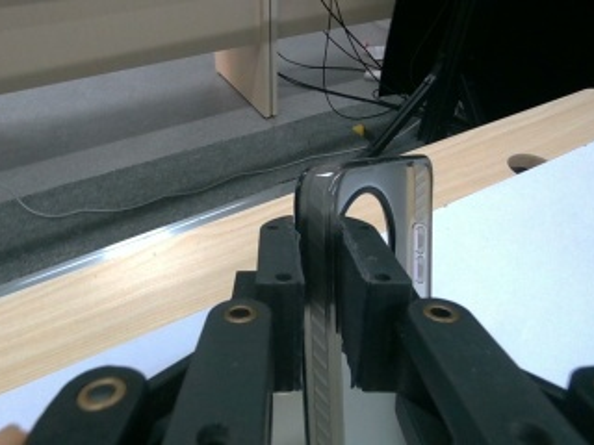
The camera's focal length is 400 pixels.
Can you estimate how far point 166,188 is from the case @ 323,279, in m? 1.418 m
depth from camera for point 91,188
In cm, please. 142.2 cm
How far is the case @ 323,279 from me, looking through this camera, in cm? 10.1 cm
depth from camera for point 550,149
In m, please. 0.463 m
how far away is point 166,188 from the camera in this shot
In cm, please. 142.9 cm
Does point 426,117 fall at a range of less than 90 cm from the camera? No
